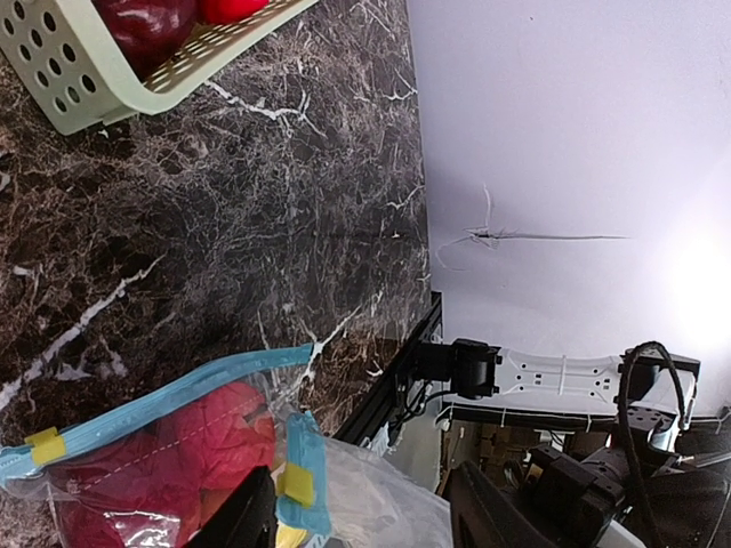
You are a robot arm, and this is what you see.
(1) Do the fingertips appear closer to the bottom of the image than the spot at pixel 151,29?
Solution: Yes.
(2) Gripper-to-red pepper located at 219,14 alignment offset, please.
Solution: Left by 0.068 m / up by 0.139 m.
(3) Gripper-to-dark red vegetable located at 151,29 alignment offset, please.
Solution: Left by 0.081 m / up by 0.126 m.
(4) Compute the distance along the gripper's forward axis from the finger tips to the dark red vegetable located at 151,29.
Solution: 0.080 m.
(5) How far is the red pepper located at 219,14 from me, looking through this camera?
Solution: 0.150 m.
